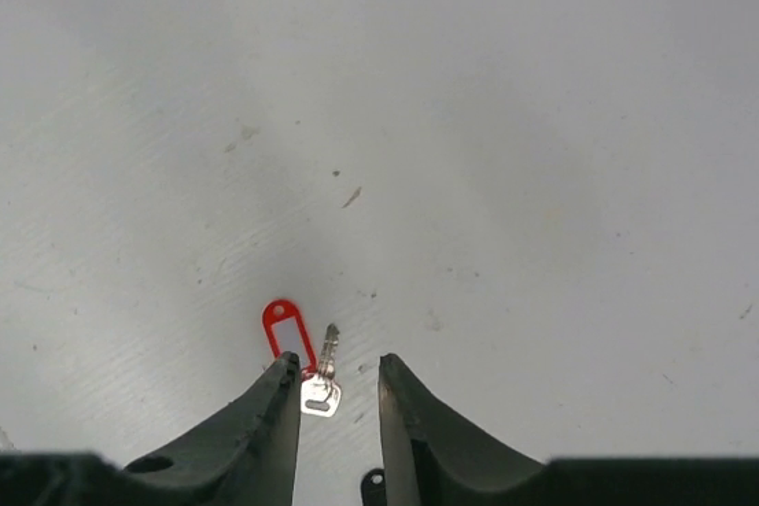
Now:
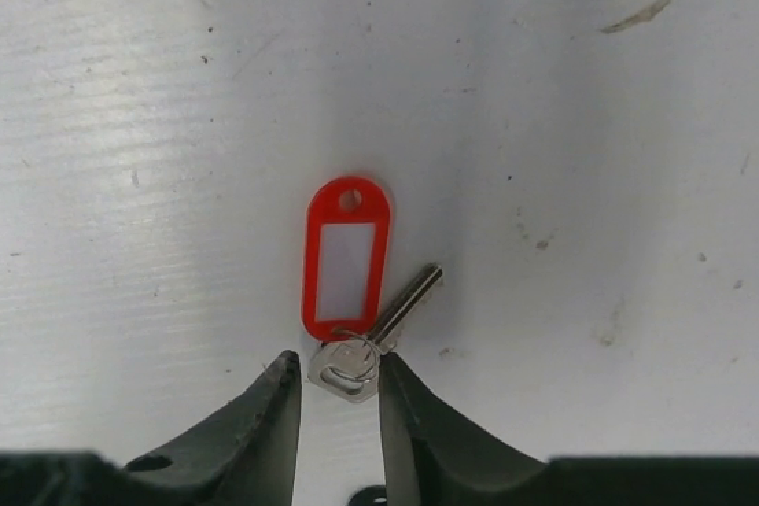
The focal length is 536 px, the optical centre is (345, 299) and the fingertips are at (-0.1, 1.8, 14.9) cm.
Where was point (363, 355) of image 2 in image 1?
[322, 386]
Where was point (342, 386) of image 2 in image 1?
[320, 409]
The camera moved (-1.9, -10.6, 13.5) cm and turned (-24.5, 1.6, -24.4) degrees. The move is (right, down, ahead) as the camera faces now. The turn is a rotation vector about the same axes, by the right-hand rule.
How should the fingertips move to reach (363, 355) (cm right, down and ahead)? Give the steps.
Same point in image 1: (322, 386)
Lens distortion: small
Corrected for the turn = (322, 386) rotated by (24.5, -1.6, 24.4) degrees = (321, 138)
Parallax in y = 138 − 355 = -217 px
Pixels from centre = 138 − 299 = -161 px
Depth = (focal length × move down − pixels from centre × move ahead) ÷ parallax = (536 × (-10.6) − (-161) × 13.5) ÷ (-217) = (-5681.6 − (-2173.5)) ÷ (-217) = -3508.1 ÷ (-217) = 16.2 cm
Right of the camera = (x − centre x) × depth ÷ focal length = (363 − 345) × 16.2 ÷ 536 = 0.5 cm
Down from the camera = (y − centre y) × depth ÷ focal length = (355 − 299) × 16.2 ÷ 536 = 1.7 cm
From the fingertips = (right, down, depth) − fingertips = (0.5, 1.7, 16.2) − (-0.1, 1.8, 14.9) = (0.6, -0.1, 1.3) cm
Would the fingertips close on that exact spot? maybe
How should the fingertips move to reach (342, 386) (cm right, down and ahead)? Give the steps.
Same point in image 1: (320, 409)
Lens distortion: small
Corrected for the turn = (320, 409) rotated by (24.5, -1.6, 24.4) degrees = (310, 159)
Parallax in y = 159 − 386 = -227 px
Pixels from centre = 159 − 299 = -140 px
Depth = (focal length × move down − pixels from centre × move ahead) ÷ parallax = (536 × (-10.6) − (-140) × 13.5) ÷ (-227) = (-5681.6 − (-1890)) ÷ (-227) = -3791.6 ÷ (-227) = 16.7 cm
Right of the camera = (x − centre x) × depth ÷ focal length = (342 − 345) × 16.7 ÷ 536 = -0.1 cm
Down from the camera = (y − centre y) × depth ÷ focal length = (386 − 299) × 16.7 ÷ 536 = 2.7 cm
From the fingertips = (right, down, depth) − fingertips = (-0.1, 2.7, 16.7) − (-0.1, 1.8, 14.9) = (0.0, 0.9, 1.8) cm
Would the fingertips close on that exact spot? no
